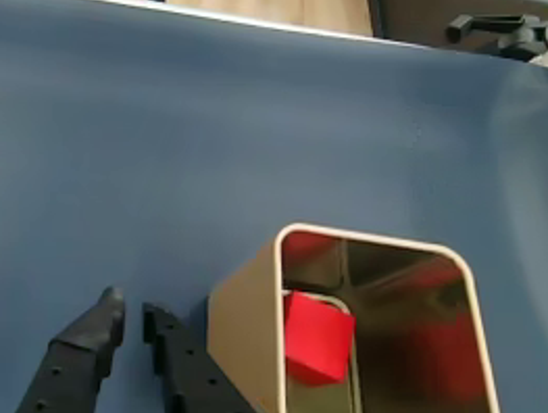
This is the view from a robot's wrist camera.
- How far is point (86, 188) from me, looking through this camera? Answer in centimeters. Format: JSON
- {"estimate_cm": 26.8}
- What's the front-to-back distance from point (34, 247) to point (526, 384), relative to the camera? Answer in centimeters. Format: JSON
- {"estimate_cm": 6.6}
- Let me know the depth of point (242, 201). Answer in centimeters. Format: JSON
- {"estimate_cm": 29.7}
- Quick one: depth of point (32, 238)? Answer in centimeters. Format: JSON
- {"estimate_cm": 24.6}
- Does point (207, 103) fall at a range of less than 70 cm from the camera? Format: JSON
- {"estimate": true}
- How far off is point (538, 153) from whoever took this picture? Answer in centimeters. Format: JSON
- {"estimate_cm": 38.9}
